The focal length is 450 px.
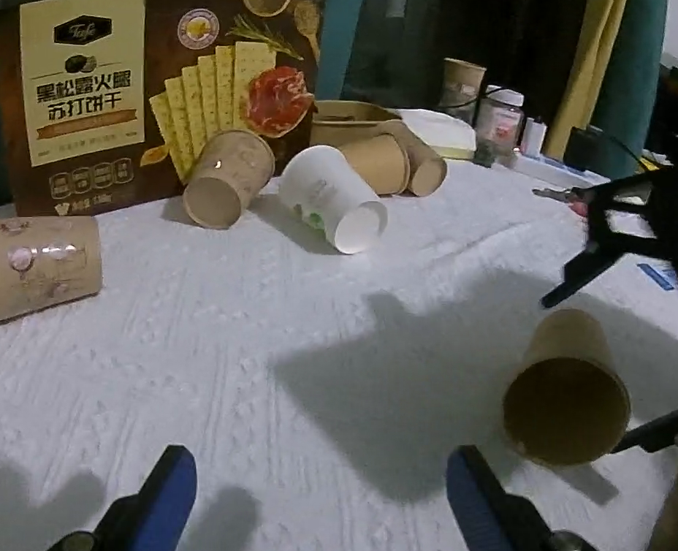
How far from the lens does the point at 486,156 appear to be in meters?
0.656

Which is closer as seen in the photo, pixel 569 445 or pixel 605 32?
pixel 569 445

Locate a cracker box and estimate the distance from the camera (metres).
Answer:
[160,79], 0.363 metres

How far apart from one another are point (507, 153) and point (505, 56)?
2.015ft

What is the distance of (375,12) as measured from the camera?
4.204 feet

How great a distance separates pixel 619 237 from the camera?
0.205 m

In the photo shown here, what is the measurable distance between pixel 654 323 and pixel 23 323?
1.803 ft

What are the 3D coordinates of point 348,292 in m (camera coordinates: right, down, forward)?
(0.007, 0.013, 0.333)

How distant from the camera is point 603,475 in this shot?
220 millimetres

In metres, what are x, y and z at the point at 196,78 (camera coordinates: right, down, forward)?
(-0.132, -0.191, 0.385)

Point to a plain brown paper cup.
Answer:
[569, 397]

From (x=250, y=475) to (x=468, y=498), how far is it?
0.135 meters

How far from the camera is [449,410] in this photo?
25.0 cm

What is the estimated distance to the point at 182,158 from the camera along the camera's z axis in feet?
1.381

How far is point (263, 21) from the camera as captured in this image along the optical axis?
1.294ft

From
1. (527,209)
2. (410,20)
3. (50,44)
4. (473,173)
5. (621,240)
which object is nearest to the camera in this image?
(621,240)

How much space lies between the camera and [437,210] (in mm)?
487

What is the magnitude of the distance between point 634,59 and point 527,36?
12.04 inches

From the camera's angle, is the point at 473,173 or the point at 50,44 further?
the point at 473,173
